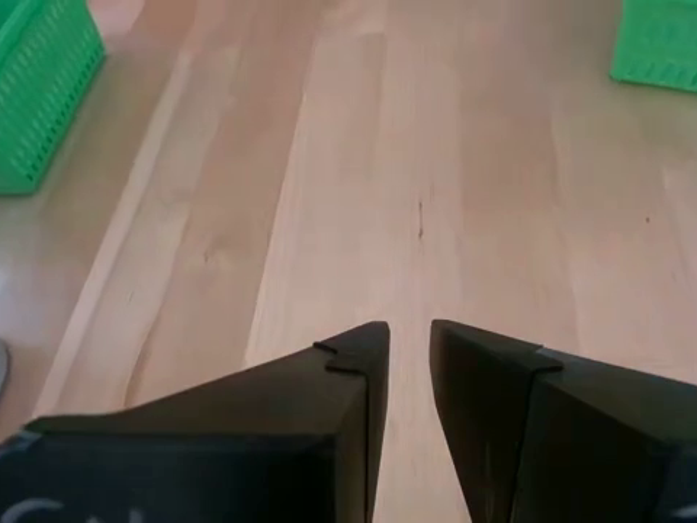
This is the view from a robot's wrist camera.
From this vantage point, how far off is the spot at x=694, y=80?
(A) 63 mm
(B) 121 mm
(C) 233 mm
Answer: (C) 233 mm
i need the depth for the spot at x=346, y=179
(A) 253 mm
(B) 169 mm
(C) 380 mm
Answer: (A) 253 mm
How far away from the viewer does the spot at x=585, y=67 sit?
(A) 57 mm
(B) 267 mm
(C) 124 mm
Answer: (B) 267 mm
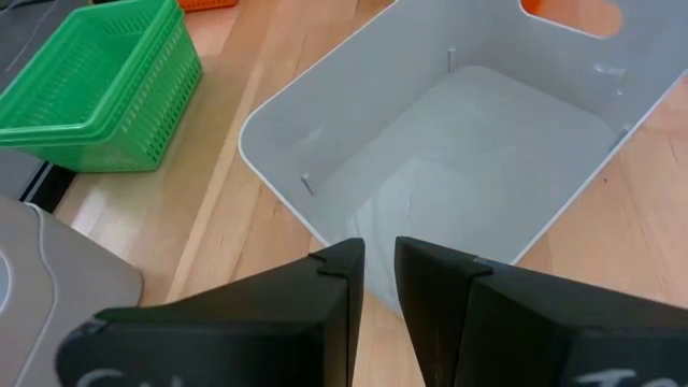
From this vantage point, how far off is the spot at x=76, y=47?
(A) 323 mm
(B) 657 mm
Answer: (A) 323 mm
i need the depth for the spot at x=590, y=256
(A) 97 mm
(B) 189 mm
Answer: (B) 189 mm
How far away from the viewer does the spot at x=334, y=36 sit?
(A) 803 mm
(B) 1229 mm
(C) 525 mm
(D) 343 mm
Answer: (D) 343 mm
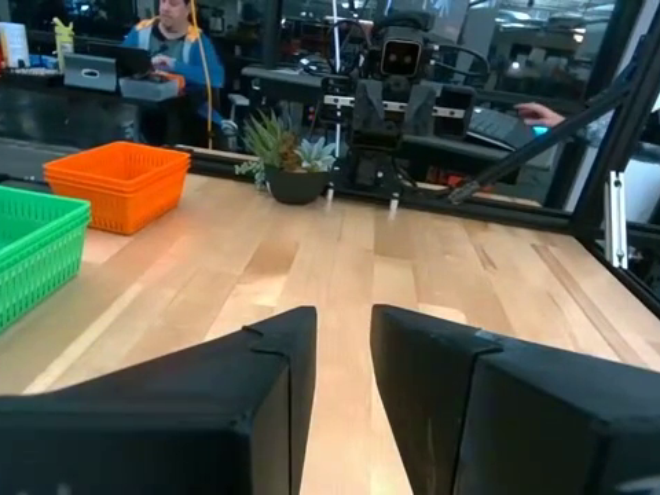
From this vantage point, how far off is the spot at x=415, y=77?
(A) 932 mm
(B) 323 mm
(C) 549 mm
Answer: (C) 549 mm
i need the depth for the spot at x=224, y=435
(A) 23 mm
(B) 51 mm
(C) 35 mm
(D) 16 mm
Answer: (C) 35 mm
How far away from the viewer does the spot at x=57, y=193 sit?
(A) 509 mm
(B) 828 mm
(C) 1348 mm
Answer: (A) 509 mm
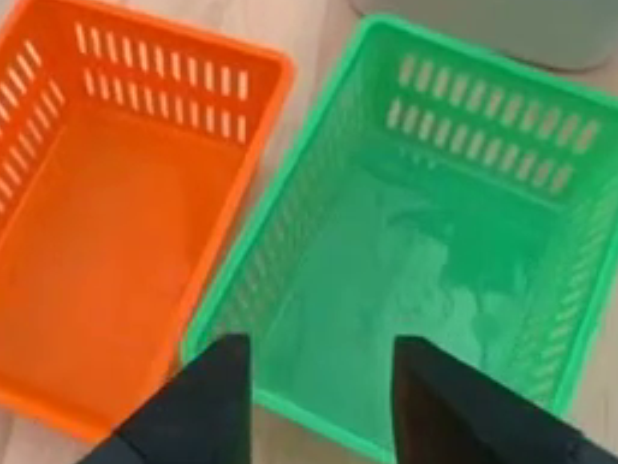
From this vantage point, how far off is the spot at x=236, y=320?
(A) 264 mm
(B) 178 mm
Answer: (A) 264 mm
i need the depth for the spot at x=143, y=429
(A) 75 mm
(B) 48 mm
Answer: (A) 75 mm
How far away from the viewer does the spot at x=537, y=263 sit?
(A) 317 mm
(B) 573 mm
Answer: (A) 317 mm
